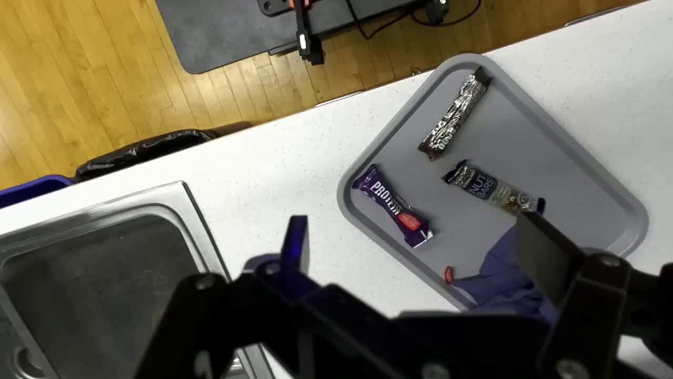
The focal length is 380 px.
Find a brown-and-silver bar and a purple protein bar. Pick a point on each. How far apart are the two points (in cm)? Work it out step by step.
Brown-and-silver bar: at (456, 116), depth ≈ 52.8 cm
Purple protein bar: at (395, 206), depth ≈ 56.9 cm
Gap in the image plane ≈ 14.8 cm
Depth gap = 56.9 - 52.8 = 4.1 cm
Distance = sqrt(gap in the image plane^2 + depth gap^2) = sqrt(14.8^2 + 4.1^2) = 15.4 cm
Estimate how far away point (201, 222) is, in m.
0.622
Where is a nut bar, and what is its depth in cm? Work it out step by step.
Position in the image: (495, 186)
Edge pixels: (489, 202), (500, 179)
Size in pixels = sqrt((500 - 489)^2 + (202 - 179)^2) = 25 px
True size ≈ 3.7 cm
Distance = focal length * true size / size in pixels = 380 * 3.7 / 25 = 56.2 cm
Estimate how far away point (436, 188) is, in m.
0.588
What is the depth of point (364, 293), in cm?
64.9
